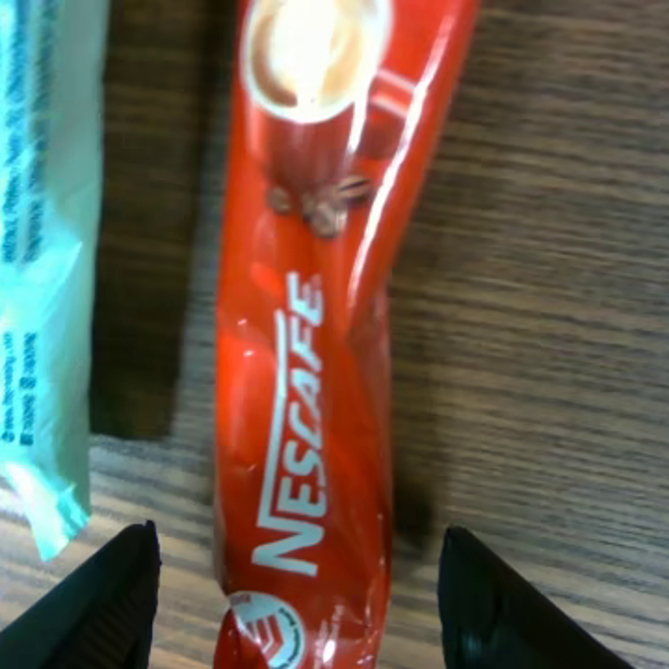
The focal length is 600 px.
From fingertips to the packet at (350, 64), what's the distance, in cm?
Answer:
7.1cm
